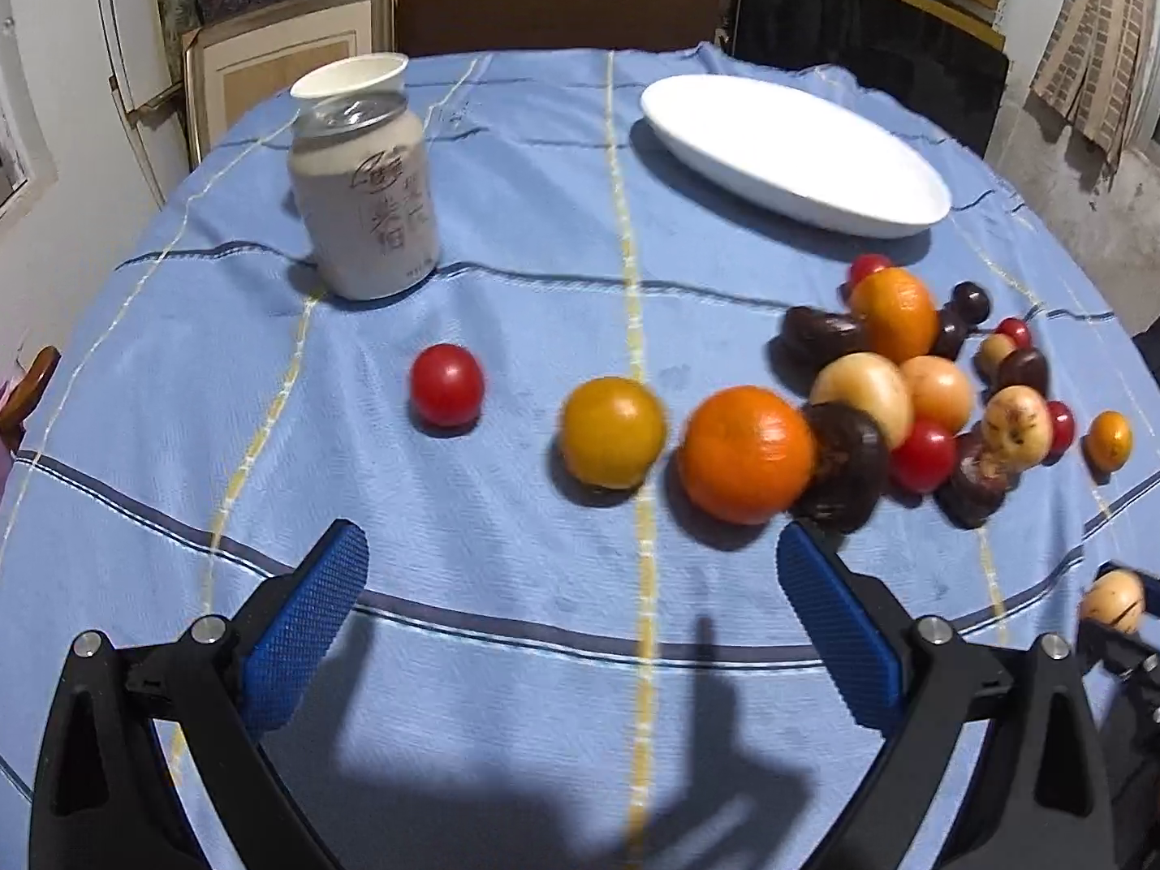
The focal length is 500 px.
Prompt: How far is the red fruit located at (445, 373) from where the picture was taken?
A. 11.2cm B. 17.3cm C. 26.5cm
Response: B

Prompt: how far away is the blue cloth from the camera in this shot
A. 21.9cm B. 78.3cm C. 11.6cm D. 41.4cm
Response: C

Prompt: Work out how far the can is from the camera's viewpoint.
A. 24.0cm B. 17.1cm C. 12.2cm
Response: B

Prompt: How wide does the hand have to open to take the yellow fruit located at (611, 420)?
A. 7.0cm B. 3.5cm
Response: B

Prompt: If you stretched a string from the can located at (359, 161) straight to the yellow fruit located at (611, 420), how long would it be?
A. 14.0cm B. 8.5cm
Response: A

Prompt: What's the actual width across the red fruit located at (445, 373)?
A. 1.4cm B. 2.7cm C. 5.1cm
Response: B

